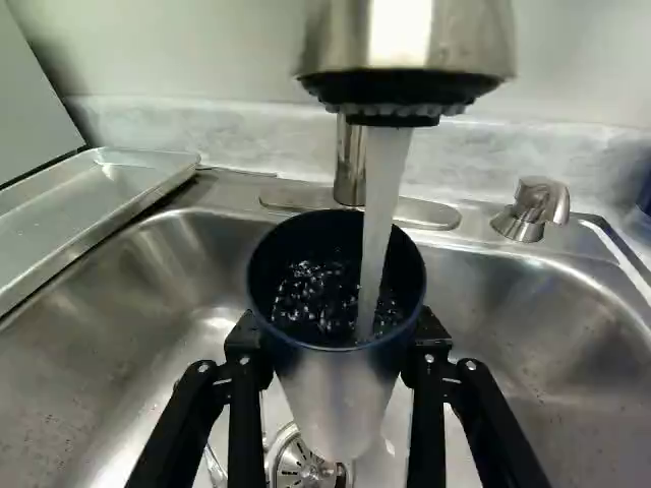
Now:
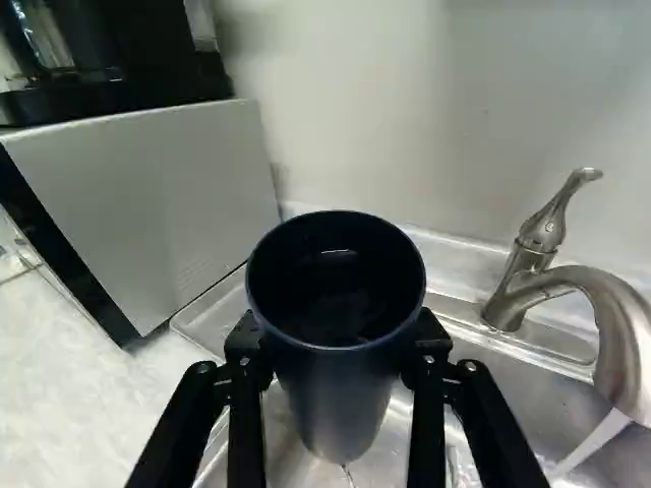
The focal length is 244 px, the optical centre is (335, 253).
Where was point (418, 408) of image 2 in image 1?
on the gripper
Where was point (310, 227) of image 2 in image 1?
moved
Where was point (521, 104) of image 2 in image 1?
out of view
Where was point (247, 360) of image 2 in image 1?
on the gripper
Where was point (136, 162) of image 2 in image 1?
out of view
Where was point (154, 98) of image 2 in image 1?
out of view
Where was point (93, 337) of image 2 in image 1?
out of view
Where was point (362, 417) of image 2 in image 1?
moved
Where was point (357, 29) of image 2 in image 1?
out of view
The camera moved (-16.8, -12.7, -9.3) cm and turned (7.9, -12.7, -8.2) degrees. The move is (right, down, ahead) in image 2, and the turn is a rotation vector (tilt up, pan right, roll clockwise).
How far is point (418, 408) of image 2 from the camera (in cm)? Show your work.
Match in image 1: it moves with the camera, so can't triangulate
Depth by eye ≈ 9.9 cm
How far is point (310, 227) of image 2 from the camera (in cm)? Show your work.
Match in image 1: it moved, so can't triangulate
Depth by eye ≈ 14.6 cm
